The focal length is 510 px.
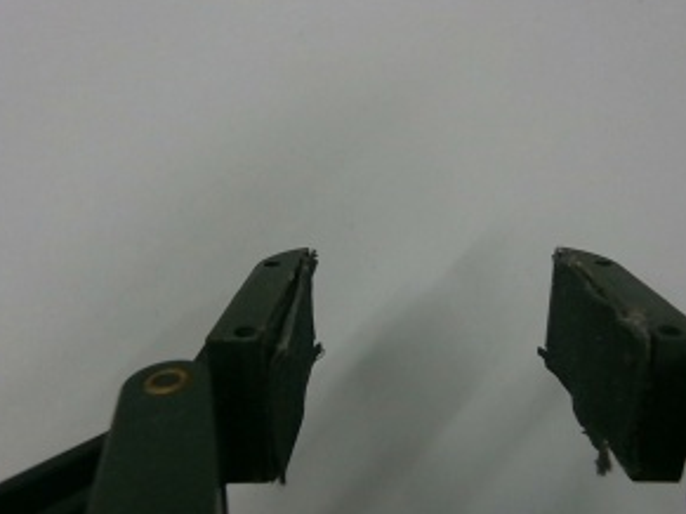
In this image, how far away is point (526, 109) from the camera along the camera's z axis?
0.509 ft

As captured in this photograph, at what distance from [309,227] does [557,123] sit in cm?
8.3

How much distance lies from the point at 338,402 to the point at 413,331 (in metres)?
0.026

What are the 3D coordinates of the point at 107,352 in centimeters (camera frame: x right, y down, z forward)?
(-6.1, 2.5, 14.0)

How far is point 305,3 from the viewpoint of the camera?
0.179m

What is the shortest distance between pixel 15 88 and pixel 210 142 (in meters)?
0.071

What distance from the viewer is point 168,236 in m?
0.150

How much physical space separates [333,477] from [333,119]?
0.335 feet

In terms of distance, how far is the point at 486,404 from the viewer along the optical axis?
0.410 ft

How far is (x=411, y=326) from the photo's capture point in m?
0.134

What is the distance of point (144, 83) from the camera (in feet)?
0.561

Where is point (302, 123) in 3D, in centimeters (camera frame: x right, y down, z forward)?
(-1.2, -4.1, 16.0)

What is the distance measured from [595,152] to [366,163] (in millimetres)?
70

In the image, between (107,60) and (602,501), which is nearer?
(602,501)

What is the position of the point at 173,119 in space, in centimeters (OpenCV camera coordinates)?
(-5.3, -4.3, 16.5)

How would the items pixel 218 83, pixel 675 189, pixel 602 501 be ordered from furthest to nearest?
pixel 218 83
pixel 675 189
pixel 602 501

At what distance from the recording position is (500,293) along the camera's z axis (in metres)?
0.135

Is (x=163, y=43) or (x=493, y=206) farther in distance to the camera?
(x=163, y=43)

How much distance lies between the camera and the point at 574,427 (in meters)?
0.121

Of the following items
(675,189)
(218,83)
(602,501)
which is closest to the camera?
(602,501)

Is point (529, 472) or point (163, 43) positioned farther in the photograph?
point (163, 43)

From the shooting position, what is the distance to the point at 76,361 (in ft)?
0.458

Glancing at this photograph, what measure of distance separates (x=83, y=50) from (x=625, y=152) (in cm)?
18.0
